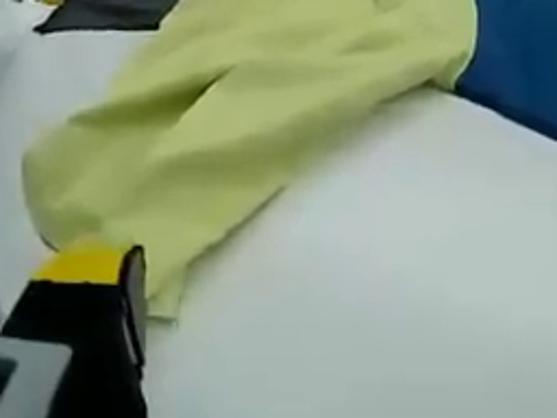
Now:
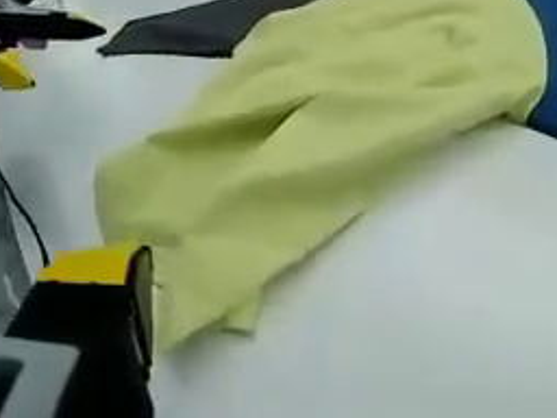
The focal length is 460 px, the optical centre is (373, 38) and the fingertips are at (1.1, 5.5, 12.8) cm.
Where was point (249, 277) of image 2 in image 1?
[170, 259]
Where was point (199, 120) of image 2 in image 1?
[121, 96]
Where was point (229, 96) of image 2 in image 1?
[152, 70]
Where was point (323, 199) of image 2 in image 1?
[244, 174]
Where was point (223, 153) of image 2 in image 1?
[144, 130]
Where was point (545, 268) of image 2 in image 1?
[476, 248]
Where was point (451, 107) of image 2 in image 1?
[376, 74]
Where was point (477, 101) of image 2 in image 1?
[403, 67]
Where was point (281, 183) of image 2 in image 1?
[202, 159]
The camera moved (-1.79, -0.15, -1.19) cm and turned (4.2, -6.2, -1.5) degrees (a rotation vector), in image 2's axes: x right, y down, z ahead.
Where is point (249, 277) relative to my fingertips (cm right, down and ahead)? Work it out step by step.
Same point in image 1: (170, 259)
Lens distortion: too large to triangulate
Depth ~ 20.0 cm
Right of the camera ~ -6.2 cm
Down from the camera ~ 11.8 cm
Offset = (right, down, depth) - fingertips = (-6.2, 11.8, 20.0) - (1.1, 5.5, 12.8) = (-7.3, 6.3, 7.2) cm
Is that point where the fingertips would close? no
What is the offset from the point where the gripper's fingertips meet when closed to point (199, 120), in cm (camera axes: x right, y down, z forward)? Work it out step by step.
Same point in image 1: (121, 96)
Lens distortion: too large to triangulate
Depth ~ 28.2 cm
Right of the camera ~ -11.4 cm
Down from the camera ~ 5.4 cm
Offset = (right, down, depth) - fingertips = (-11.4, 5.4, 28.2) - (1.1, 5.5, 12.8) = (-12.5, -0.1, 15.4) cm
Is that point where the fingertips would close? no
